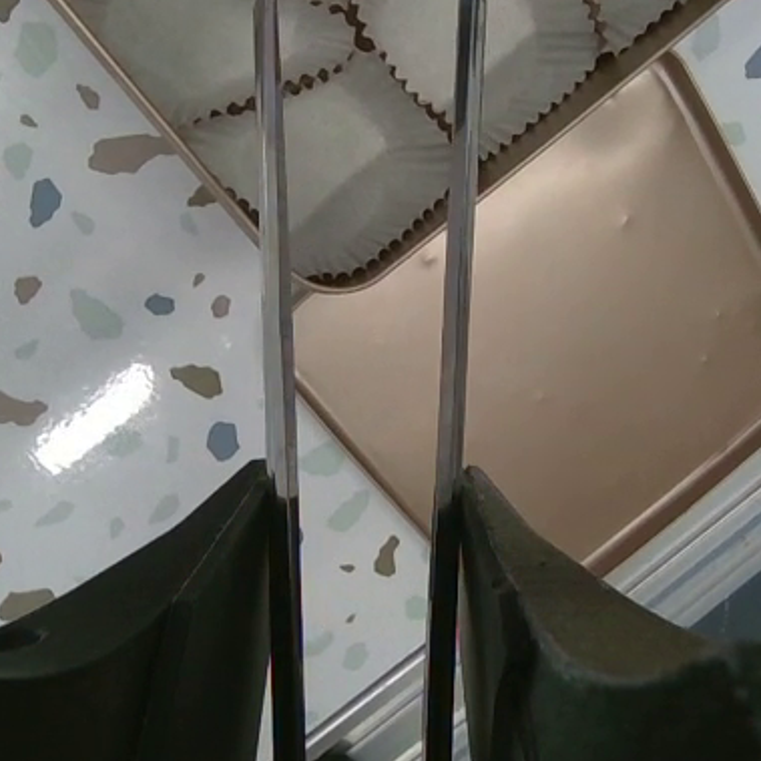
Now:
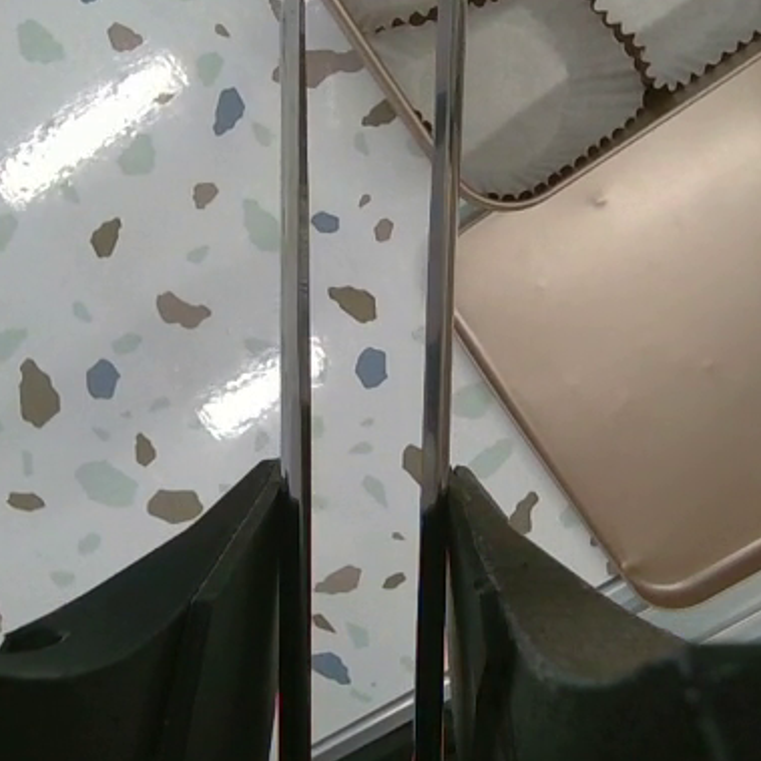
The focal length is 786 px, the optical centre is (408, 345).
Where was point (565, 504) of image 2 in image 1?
[423, 542]
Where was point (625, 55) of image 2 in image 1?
[438, 130]
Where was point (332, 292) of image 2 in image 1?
[174, 372]
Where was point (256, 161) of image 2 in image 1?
[79, 250]
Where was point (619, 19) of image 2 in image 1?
[429, 98]
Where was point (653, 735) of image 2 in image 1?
on the gripper
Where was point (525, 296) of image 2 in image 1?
[366, 354]
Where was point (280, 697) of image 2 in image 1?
on the gripper
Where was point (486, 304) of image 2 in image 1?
[330, 366]
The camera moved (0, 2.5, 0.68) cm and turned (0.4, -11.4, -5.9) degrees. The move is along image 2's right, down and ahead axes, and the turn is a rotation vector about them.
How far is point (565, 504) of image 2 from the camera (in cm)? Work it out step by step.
In image 1: (423, 542)
Lens distortion: small
Without the rotation = (423, 542) rotated by (-0.4, 11.4, 5.9) degrees = (561, 561)
Parallax in y = 561 - 504 = 57 px
Pixels from centre = 561 - 345 = 216 px
Depth = (focal length * move down - pixels from centre * move ahead) / parallax = (786 * 2.5 - 216 * 0.68) / 57 = (1965 - 146.88) / 57 = 1818.12 / 57 = 31.9 cm
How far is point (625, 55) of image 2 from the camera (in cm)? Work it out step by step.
In image 1: (438, 130)
Lens distortion: small
Without the rotation = (438, 130) rotated by (-0.4, 11.4, 5.9) degrees = (620, 142)
Parallax in y = 142 - 55 = 87 px
Pixels from centre = 142 - 345 = -203 px
Depth = (focal length * move down - pixels from centre * move ahead) / parallax = (786 * 2.5 - (-203) * 0.68) / 87 = (1965 - (-138.04)) / 87 = 2103.04 / 87 = 24.2 cm
